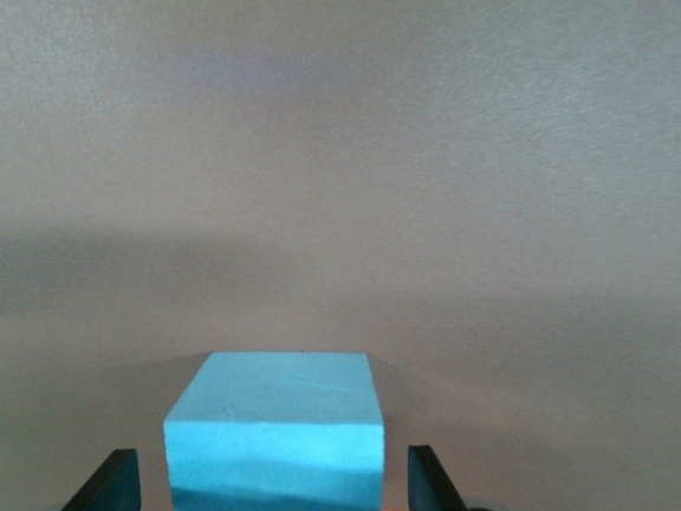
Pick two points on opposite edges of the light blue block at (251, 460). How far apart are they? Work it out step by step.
Real size ~ 6.0 cm
Edges: (167, 460), (383, 460)
Apparent size = 383 - 167 = 216 px
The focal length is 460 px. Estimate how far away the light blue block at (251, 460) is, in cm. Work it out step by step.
Distance = focal length * real size / apparent size = 460 * 6.0 / 216 = 12.8 cm
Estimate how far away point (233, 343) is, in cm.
18.5
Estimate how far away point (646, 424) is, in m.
0.180
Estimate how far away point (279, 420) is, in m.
0.126
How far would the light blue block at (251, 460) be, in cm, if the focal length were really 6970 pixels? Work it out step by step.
Distance = focal length * real size / apparent size = 6970 * 6.0 / 216 = 193.6 cm
